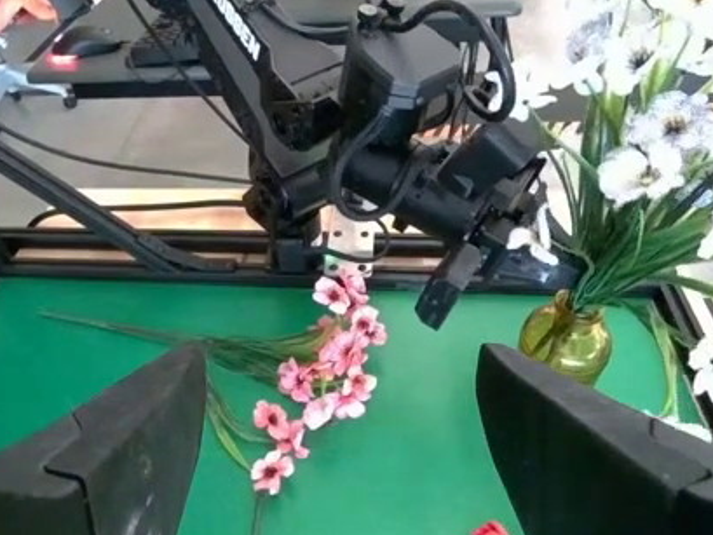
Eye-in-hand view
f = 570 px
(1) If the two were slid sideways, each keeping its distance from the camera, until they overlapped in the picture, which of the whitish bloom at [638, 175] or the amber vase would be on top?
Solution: The whitish bloom.
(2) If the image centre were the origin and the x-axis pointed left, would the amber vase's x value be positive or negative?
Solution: Negative.
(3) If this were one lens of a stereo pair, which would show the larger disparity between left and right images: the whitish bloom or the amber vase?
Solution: The whitish bloom.
